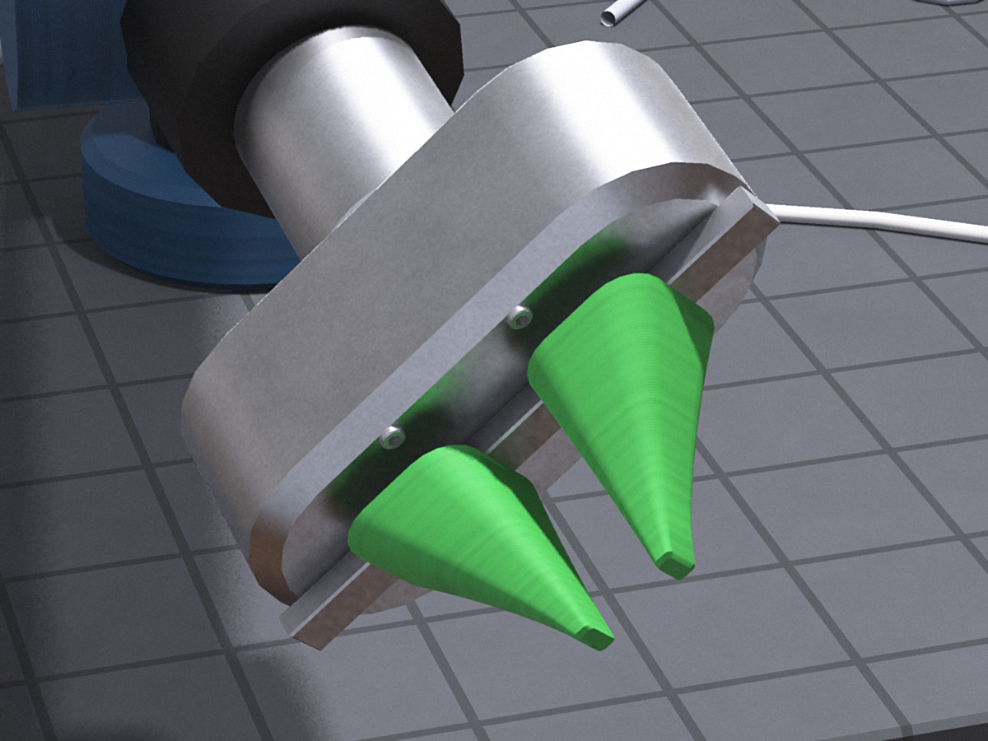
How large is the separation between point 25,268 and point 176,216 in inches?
2.34

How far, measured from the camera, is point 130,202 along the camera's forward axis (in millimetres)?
1104

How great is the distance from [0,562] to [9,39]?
23.3 cm

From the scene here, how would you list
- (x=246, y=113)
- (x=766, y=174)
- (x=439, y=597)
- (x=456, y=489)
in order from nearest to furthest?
(x=456, y=489), (x=246, y=113), (x=439, y=597), (x=766, y=174)

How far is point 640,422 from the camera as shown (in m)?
0.636

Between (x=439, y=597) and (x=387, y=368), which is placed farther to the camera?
(x=439, y=597)

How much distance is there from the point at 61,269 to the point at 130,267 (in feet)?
0.073

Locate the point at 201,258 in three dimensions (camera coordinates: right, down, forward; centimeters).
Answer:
(-9.3, -3.6, 110.0)

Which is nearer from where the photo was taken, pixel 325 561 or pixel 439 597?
pixel 325 561

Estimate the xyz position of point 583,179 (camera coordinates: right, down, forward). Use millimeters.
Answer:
(17, -35, 641)

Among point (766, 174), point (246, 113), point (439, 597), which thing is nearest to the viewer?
point (246, 113)

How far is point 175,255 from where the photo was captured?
1.103m

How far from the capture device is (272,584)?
67.4 cm

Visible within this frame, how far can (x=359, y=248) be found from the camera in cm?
66.7

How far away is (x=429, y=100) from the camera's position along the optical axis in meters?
0.702

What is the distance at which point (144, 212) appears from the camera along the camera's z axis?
1101mm

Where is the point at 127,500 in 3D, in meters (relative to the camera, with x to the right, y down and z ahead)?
(-0.105, 0.037, 0.986)

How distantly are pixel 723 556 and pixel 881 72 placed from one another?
36.1 centimetres

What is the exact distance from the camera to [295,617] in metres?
0.674

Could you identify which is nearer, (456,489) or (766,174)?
(456,489)

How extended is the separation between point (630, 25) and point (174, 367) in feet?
1.053

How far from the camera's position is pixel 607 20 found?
131.5 cm

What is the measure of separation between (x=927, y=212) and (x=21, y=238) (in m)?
0.303
